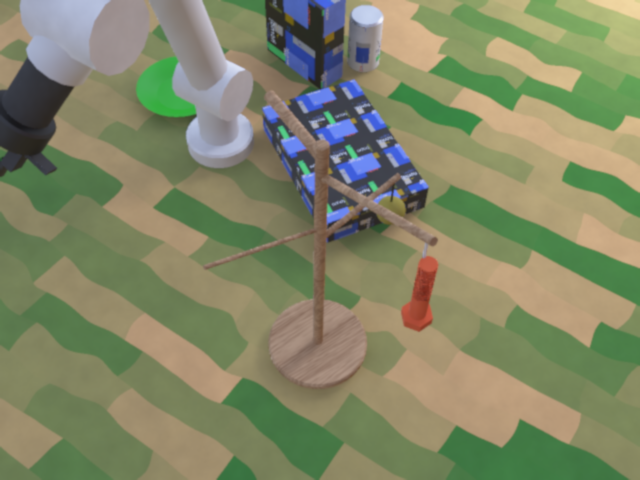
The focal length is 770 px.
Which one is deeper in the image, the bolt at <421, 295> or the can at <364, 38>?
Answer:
the can
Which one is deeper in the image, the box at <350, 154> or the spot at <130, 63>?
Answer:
the box at <350, 154>
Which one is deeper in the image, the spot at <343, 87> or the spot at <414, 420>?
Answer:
the spot at <343, 87>
